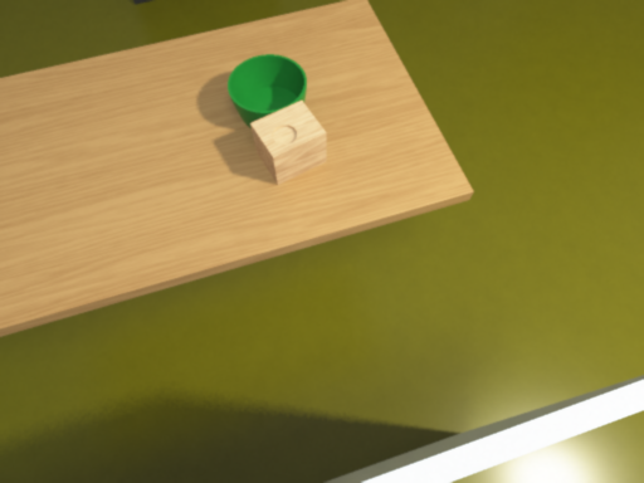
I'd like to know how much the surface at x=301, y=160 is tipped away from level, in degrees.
90
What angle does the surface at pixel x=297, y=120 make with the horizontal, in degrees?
1
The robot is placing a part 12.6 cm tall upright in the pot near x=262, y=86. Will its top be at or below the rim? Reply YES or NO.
NO
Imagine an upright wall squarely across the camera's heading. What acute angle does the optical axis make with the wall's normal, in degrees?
63
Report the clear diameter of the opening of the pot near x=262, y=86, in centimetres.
13.0
